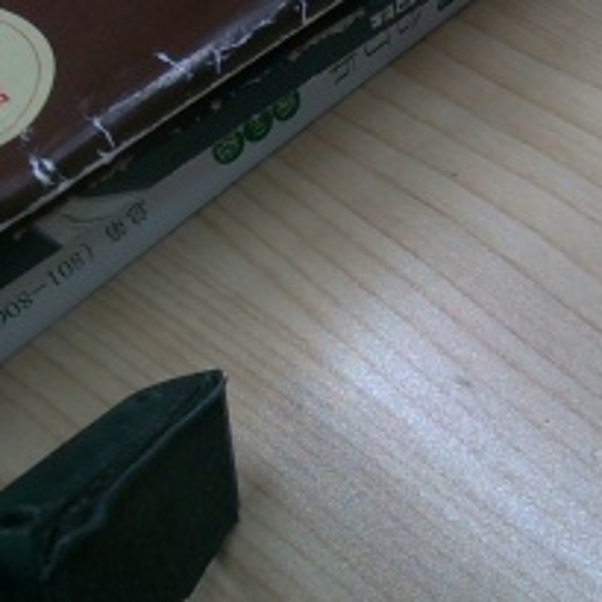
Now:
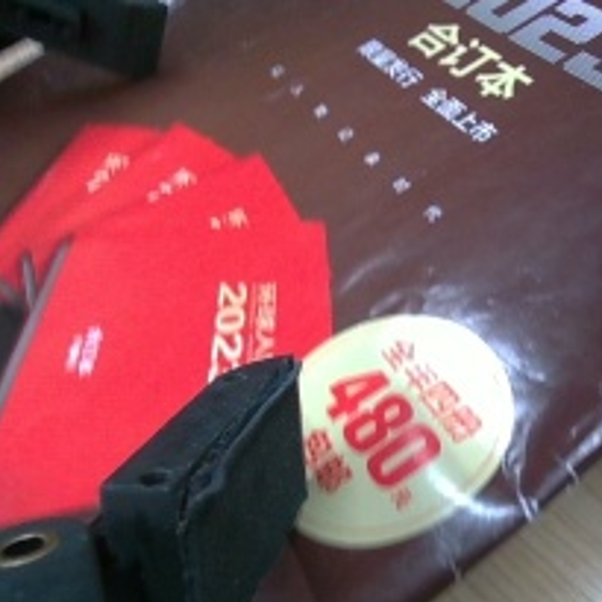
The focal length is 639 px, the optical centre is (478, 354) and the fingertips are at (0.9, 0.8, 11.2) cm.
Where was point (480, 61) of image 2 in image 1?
out of view
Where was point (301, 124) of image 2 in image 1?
out of view
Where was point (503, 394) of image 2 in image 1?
[44, 72]
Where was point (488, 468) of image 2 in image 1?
[3, 137]
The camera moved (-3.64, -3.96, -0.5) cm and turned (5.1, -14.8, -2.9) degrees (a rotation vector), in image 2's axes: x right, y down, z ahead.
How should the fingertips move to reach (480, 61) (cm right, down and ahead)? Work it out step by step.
Same point in image 1: out of view, so can't triangulate
Estimated depth ≈ 16.0 cm
Right of the camera = (x - centre x) * depth / focal length = (480 - 478) * 16.0 / 639 = 0.1 cm
Down from the camera = (y - centre y) * depth / focal length = (61 - 354) * 16.0 / 639 = -7.3 cm
Offset = (right, down, depth) - fingertips = (0.1, -7.3, 16.0) - (0.9, 0.8, 11.2) = (-0.8, -8.1, 4.8) cm
Between the fingers? no
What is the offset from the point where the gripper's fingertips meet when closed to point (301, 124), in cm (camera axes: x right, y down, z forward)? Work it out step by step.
Same point in image 1: out of view, so can't triangulate
Estimated depth ≈ 15.7 cm
Right of the camera = (x - centre x) * depth / focal length = (301 - 478) * 15.7 / 639 = -4.3 cm
Down from the camera = (y - centre y) * depth / focal length = (124 - 354) * 15.7 / 639 = -5.7 cm
Offset = (right, down, depth) - fingertips = (-4.3, -5.7, 15.7) - (0.9, 0.8, 11.2) = (-5.2, -6.5, 4.5) cm
Between the fingers? no
